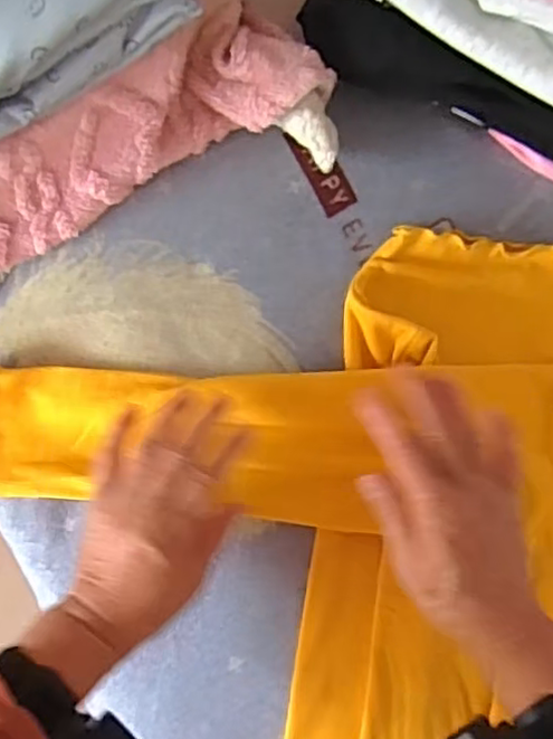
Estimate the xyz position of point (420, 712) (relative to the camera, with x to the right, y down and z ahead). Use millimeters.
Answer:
(95, 230, 483)

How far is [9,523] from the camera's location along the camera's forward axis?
1.795 ft

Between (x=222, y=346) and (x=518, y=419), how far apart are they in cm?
22.2

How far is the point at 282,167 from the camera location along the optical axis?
22.37 inches

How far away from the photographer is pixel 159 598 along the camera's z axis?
0.421m

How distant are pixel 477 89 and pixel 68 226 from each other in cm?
31.3

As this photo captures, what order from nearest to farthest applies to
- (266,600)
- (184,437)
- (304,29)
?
(184,437)
(266,600)
(304,29)

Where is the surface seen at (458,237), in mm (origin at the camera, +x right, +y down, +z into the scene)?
(135, -98, 557)

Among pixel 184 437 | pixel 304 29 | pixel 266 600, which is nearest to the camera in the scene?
pixel 184 437

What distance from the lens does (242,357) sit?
0.537m

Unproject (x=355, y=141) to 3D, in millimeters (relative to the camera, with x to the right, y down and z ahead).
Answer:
(60, -176, 579)

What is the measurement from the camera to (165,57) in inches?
20.27

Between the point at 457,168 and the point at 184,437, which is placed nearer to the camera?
the point at 184,437

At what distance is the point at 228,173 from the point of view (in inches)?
22.16

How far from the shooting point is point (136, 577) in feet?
1.377

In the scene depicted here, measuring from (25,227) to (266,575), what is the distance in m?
0.309

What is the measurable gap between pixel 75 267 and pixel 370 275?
0.221m

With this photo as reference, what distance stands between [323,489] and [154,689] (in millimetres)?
190

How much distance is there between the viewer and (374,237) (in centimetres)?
56.6

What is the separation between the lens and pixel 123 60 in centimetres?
47.7

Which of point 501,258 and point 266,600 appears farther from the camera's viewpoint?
point 501,258

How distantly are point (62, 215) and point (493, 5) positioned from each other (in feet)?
1.088
